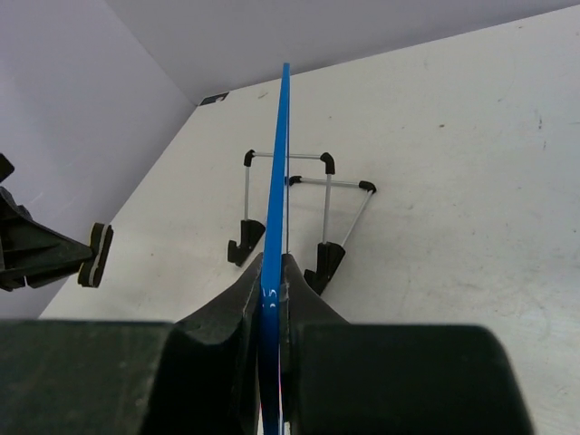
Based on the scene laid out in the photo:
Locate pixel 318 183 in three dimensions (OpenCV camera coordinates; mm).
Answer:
(43, -59, 537)

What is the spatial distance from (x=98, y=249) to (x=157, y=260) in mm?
250

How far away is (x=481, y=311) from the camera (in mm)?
316

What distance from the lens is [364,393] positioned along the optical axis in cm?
3.2

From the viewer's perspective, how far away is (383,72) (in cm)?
62.8

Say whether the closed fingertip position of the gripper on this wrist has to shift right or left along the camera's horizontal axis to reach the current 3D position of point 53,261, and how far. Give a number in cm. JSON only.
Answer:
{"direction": "left", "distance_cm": 24.5}

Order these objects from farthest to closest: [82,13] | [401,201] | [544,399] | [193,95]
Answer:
[193,95], [82,13], [401,201], [544,399]

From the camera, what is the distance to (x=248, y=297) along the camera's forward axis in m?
0.098

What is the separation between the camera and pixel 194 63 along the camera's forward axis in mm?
914

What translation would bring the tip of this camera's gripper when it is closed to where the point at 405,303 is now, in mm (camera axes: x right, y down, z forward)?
(123, 65, 208)

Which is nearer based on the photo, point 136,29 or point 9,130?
point 9,130

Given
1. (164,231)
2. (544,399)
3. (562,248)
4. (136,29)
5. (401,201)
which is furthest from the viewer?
(136,29)

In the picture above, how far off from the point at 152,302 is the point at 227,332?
55.3cm

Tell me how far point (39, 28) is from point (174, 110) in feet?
1.116

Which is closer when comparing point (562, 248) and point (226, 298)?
point (226, 298)

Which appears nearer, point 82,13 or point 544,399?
point 544,399

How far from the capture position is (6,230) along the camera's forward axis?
1.195 feet

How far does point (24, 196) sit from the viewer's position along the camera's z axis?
2.444ft

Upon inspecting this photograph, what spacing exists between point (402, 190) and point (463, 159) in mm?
79

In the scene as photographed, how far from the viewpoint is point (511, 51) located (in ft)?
1.625

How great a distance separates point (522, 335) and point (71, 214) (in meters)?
0.882

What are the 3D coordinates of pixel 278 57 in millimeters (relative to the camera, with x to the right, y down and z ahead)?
(-26, -370, 791)

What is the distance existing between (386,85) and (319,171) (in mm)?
198

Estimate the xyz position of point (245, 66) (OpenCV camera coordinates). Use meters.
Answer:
(-0.109, -0.377, 0.854)

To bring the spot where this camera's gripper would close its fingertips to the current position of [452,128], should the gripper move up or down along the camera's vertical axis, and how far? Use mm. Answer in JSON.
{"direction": "up", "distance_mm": 141}

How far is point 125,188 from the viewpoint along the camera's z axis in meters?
0.908

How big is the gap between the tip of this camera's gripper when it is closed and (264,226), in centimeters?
38.7
